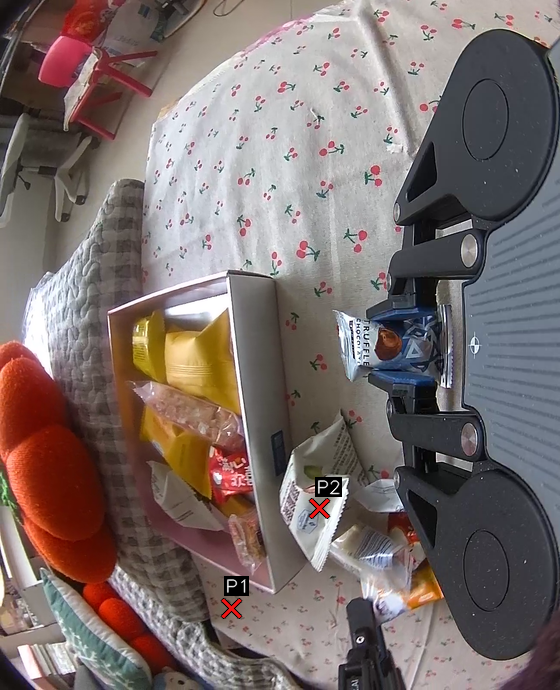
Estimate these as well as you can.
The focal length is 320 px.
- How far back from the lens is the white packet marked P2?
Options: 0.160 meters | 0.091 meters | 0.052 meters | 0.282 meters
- 0.160 meters
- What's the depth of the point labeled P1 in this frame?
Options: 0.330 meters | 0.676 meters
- 0.330 meters
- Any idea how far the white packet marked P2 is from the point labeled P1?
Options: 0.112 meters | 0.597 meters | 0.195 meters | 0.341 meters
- 0.341 meters
